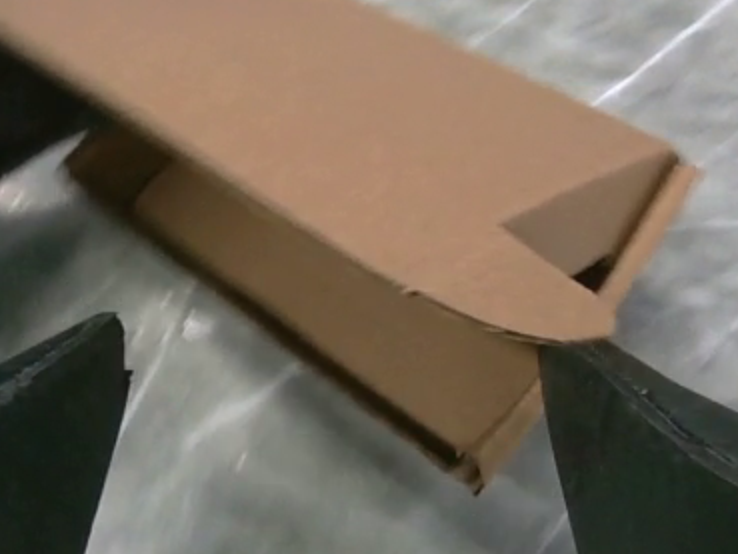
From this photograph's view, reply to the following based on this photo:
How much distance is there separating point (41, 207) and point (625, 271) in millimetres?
160

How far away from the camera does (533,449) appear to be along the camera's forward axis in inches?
8.26

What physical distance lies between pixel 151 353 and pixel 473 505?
94 mm

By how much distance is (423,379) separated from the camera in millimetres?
198

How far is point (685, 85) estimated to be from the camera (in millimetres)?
245

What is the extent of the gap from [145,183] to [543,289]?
0.457 feet

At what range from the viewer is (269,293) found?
0.215 meters

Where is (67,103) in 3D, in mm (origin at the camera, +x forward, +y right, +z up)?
(190, -74, 43)

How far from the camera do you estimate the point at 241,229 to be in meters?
0.221

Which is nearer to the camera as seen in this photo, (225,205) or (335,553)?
(335,553)

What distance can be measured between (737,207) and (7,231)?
0.213 m

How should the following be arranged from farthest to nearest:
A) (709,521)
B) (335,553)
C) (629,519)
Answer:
(335,553), (629,519), (709,521)

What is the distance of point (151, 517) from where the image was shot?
0.201 m

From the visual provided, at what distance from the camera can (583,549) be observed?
0.416 ft

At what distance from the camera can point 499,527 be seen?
0.204 meters

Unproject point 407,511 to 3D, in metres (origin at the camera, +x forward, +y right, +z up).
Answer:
(0.204, 0.010, -0.060)

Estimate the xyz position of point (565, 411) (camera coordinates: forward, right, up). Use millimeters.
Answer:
(137, 34, -23)

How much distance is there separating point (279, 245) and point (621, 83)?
0.390 feet

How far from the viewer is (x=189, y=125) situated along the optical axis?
13.1 cm

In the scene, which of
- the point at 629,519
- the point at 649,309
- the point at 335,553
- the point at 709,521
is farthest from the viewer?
the point at 649,309

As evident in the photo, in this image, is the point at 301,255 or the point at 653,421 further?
the point at 301,255

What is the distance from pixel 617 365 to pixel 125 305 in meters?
0.144

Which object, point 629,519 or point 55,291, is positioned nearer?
point 629,519
